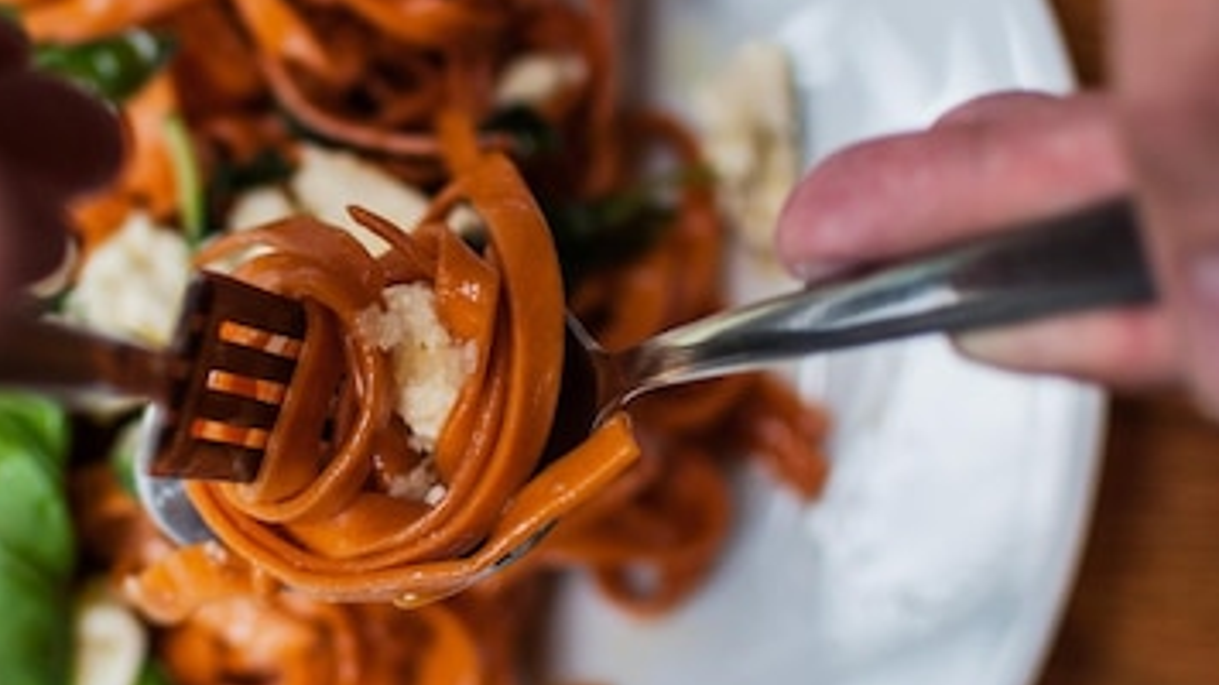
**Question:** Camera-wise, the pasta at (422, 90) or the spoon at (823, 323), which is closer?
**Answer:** spoon

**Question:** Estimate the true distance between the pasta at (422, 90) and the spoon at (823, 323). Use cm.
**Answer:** 16.8

